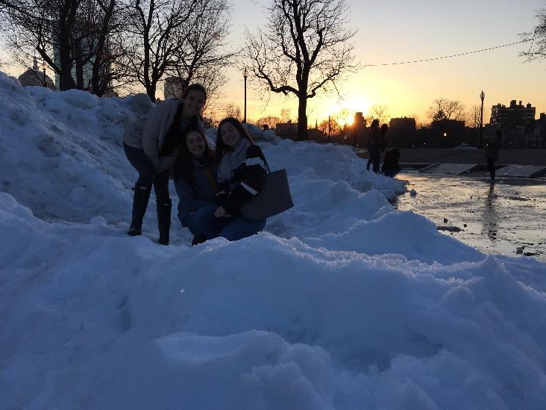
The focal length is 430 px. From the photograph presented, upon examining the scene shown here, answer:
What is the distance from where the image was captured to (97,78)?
23.7m

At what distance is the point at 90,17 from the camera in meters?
17.7

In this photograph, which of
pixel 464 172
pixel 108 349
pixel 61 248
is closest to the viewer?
pixel 108 349

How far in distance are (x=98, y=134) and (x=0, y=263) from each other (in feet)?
25.4

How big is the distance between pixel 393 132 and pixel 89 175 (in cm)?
6553

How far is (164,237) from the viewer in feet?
16.4

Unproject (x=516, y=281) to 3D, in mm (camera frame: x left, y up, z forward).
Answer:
(-1228, -387, 2170)

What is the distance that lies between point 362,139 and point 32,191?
64.6 meters

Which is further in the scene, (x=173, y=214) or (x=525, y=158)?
(x=525, y=158)

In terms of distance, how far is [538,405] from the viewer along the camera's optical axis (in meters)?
1.53

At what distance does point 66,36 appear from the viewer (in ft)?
44.7

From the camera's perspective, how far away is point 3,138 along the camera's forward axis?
7.26m

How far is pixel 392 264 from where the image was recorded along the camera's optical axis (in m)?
2.61

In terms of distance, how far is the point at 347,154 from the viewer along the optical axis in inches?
598

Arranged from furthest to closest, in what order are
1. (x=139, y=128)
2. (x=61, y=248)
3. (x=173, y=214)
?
(x=173, y=214) > (x=139, y=128) > (x=61, y=248)

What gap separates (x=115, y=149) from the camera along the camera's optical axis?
1038 centimetres

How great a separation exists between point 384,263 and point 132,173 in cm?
807

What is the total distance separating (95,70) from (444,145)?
164 feet

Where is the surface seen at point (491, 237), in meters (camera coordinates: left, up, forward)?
(-2.93, -0.43, 5.78)

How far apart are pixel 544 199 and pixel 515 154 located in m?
18.8

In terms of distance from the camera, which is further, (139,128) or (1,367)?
(139,128)

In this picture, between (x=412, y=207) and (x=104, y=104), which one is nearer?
(x=412, y=207)

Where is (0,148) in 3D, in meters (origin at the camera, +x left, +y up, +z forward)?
(4.50, 0.92, 7.09)
